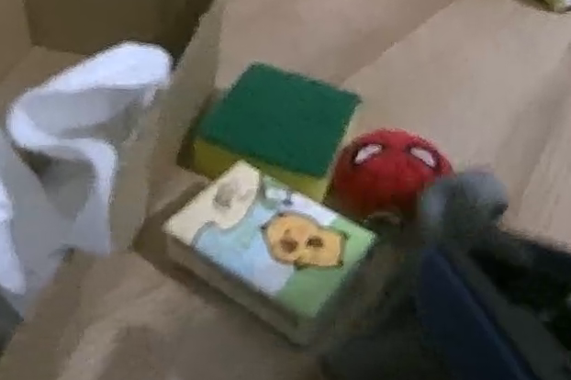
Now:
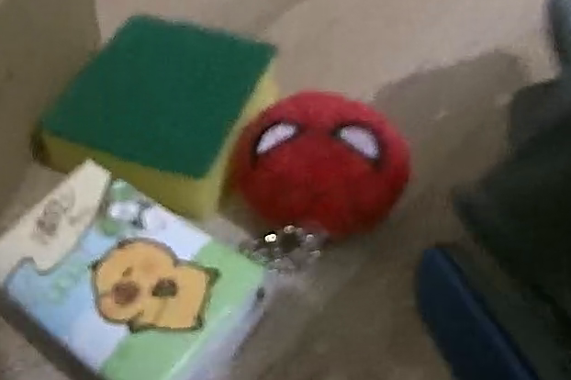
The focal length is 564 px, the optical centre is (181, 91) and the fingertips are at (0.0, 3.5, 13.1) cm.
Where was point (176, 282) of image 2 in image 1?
[321, 239]
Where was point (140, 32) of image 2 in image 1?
[261, 75]
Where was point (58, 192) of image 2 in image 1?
[225, 179]
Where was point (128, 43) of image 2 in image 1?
[253, 82]
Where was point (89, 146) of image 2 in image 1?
[238, 151]
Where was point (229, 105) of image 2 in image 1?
[334, 131]
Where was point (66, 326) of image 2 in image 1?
[247, 266]
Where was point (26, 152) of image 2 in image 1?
[177, 154]
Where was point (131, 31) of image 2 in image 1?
[254, 74]
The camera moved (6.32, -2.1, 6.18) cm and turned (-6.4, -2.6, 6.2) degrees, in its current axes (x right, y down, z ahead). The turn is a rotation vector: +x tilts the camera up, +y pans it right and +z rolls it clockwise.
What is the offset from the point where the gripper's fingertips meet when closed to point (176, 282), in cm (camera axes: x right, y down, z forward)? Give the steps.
In image 1: (321, 239)
Lens distortion: small
Corrected for the turn = (321, 239) rotated by (6.4, 2.6, -6.2) degrees = (357, 158)
Shift in x = 357 - 176 = 181 px
Pixels from centre = 357 - 181 = 176 px
Depth = (focal length * move right - pixels from centre * move ahead) / shift = (564 * 6.32 - 176 * 6.18) / 181 = (3564.48 - 1087.68) / 181 = 2476.8 / 181 = 13.7 cm
Right of the camera ~ -0.1 cm
Down from the camera ~ 4.8 cm
From the fingertips = (right, down, depth) - fingertips = (-0.1, 4.8, 13.7) - (0.0, 3.5, 13.1) = (-0.1, 1.3, 0.6) cm
Would closing now pinch that exact spot? maybe
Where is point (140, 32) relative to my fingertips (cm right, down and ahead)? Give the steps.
In image 1: (261, 75)
Lens distortion: small
Corrected for the turn = (261, 75) rotated by (6.4, 2.6, -6.2) degrees = (283, 1)
Shift in x = 283 - 140 = 143 px
Pixels from centre = 283 - 181 = 102 px
Depth = (focal length * move right - pixels from centre * move ahead) / shift = (564 * 6.32 - 102 * 6.18) / 143 = (3564.48 - 630.36) / 143 = 2934.12 / 143 = 20.5 cm
Right of the camera = (x - centre x) * depth / focal length = (140 - 181) * 20.5 / 564 = -1.5 cm
Down from the camera = (y - centre y) * depth / focal length = (32 - 91) * 20.5 / 564 = -2.1 cm
From the fingertips = (right, down, depth) - fingertips = (-1.5, -2.1, 20.5) - (0.0, 3.5, 13.1) = (-1.5, -5.6, 7.4) cm
Would closing now pinch that exact spot? no
